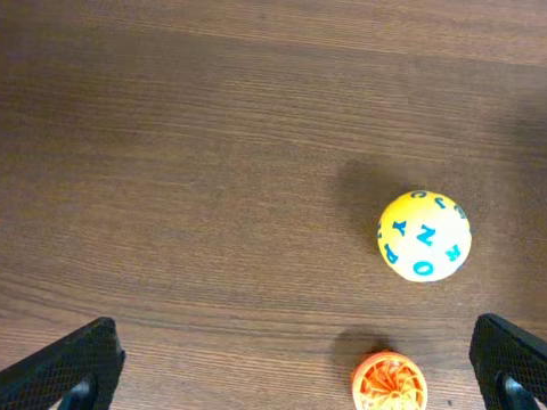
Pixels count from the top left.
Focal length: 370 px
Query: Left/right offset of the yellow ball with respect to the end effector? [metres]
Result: right by 0.083
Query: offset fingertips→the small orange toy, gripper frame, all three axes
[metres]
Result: right by 0.062, then down by 0.152, then forward by 0.107
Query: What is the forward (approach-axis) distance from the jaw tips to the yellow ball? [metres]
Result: 0.142
